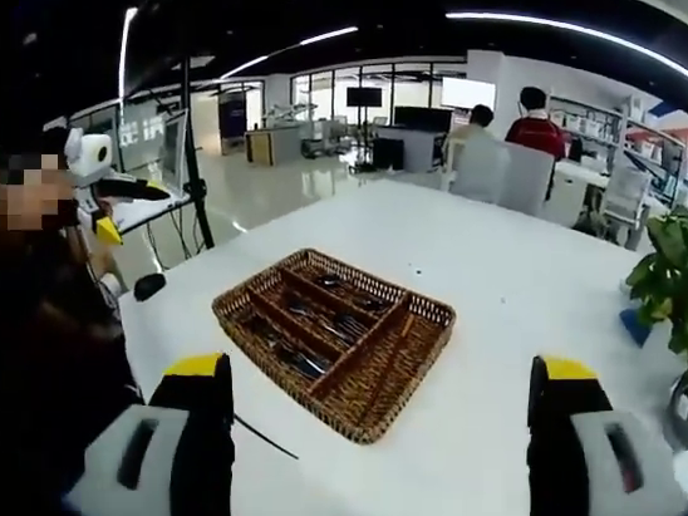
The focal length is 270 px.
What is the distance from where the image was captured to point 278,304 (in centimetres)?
49.8

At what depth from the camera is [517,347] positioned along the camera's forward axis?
15.05 inches

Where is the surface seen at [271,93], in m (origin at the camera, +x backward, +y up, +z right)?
(-5.733, 4.186, -2.012)

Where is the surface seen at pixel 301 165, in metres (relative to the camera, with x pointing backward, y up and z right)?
(-4.928, 1.802, -0.856)

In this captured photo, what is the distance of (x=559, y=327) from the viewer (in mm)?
400

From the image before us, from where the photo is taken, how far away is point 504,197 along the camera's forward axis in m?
0.993

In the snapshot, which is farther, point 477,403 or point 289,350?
point 289,350

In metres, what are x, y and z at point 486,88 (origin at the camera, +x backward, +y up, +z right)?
(-2.151, 1.865, 1.515)

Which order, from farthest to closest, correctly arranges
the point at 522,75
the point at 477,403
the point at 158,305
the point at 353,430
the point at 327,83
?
the point at 327,83 → the point at 522,75 → the point at 158,305 → the point at 477,403 → the point at 353,430

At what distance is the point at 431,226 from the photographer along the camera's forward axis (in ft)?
2.542

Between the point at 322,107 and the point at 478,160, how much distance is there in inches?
227.65

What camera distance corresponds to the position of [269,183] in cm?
400.3

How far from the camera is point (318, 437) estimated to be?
0.281m

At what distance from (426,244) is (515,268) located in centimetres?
24.9

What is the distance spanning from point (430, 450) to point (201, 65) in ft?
21.899

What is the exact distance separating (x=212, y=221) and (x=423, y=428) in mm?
3146

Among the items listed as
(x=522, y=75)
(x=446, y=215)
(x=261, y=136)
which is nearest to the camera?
(x=446, y=215)

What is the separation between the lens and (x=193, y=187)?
2.556 ft

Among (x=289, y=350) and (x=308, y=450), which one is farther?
(x=289, y=350)

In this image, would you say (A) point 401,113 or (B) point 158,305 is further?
(A) point 401,113

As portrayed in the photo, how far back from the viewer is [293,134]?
4.820 meters

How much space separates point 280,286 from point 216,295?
0.154m

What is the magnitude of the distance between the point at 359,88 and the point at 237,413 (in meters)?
4.390
